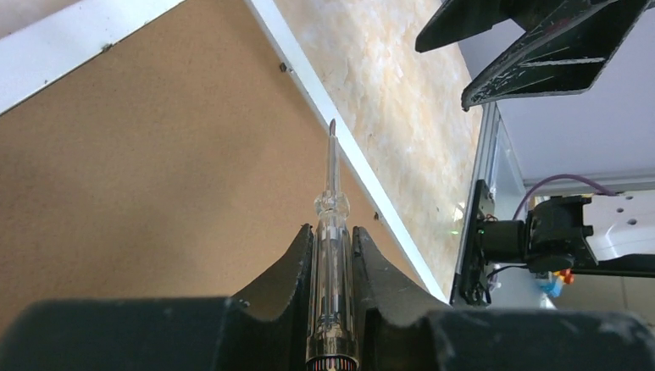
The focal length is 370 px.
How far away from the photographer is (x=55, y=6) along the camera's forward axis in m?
0.158

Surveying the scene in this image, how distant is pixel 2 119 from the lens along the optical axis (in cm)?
12.7

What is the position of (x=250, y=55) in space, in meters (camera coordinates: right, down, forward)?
(-0.044, -0.075, 0.212)

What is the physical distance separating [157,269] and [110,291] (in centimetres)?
2.0

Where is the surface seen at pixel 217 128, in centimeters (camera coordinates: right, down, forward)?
(-5.7, -3.0, 19.2)

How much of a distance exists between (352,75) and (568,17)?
7.12 inches

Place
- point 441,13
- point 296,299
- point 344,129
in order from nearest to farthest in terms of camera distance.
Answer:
point 296,299 → point 441,13 → point 344,129

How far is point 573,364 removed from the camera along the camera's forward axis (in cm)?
3.1

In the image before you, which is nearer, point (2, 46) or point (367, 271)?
point (367, 271)

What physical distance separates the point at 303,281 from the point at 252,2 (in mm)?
179

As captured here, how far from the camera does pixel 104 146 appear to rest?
15.0 centimetres

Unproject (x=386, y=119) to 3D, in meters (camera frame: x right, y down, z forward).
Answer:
(0.061, -0.068, 0.374)

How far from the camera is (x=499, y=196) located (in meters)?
0.672

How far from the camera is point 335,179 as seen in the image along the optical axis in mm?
160

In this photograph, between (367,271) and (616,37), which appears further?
(616,37)

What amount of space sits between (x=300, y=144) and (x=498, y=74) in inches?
4.91

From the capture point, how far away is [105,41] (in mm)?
150

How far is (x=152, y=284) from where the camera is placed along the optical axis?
0.161 metres

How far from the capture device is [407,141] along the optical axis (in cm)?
40.7

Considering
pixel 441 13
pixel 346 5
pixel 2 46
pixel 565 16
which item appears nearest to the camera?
pixel 2 46

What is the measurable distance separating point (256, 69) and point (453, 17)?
0.437 feet

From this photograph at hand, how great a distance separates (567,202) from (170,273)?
480 mm

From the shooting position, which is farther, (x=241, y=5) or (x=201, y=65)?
(x=241, y=5)
